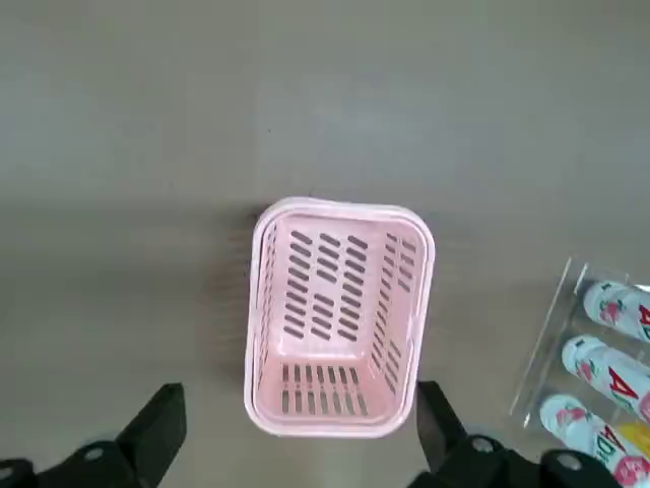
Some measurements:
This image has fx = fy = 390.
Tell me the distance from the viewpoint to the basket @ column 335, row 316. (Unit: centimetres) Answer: approx. 59.8 cm
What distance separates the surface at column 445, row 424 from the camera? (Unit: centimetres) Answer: approx. 10.6 cm
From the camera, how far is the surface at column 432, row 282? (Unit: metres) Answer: approx. 0.605 m
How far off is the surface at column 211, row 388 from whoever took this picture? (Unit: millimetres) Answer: approx. 601 mm
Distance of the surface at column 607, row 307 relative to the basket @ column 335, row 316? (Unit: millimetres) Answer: approx. 394 mm
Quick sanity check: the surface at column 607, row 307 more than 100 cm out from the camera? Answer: no
